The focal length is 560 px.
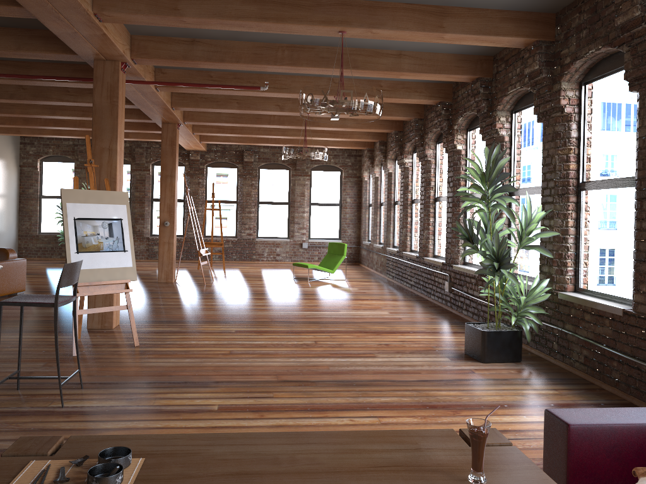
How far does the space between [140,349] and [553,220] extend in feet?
13.9

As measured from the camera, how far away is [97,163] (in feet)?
20.9

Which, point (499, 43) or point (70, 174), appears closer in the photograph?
point (499, 43)

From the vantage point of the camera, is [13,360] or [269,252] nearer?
[13,360]

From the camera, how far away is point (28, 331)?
6199 millimetres

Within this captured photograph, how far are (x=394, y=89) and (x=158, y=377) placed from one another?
17.8 ft

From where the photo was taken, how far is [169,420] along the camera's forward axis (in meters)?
3.63

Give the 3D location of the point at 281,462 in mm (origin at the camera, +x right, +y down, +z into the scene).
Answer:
(-134, 799, 1812)

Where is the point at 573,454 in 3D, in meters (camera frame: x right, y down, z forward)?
(0.94, 0.89, 2.09)

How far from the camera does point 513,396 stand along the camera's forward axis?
431 centimetres

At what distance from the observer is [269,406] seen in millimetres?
3955

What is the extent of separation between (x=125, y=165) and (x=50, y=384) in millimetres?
12037

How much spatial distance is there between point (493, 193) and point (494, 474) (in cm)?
381

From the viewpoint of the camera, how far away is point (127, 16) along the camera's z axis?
5.07 metres

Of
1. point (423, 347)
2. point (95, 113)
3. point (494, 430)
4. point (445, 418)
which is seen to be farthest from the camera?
point (95, 113)

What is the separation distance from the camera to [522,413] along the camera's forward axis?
3928 millimetres

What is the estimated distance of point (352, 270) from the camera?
558 inches

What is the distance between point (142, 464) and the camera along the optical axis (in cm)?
177

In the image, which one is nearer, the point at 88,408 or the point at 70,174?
the point at 88,408

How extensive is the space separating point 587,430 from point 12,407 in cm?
357

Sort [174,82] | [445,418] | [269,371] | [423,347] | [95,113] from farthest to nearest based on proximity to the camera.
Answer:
[174,82], [95,113], [423,347], [269,371], [445,418]

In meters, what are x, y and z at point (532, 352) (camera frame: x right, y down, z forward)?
(2.16, 1.41, 5.77)

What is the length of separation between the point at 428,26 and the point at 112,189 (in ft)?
12.7
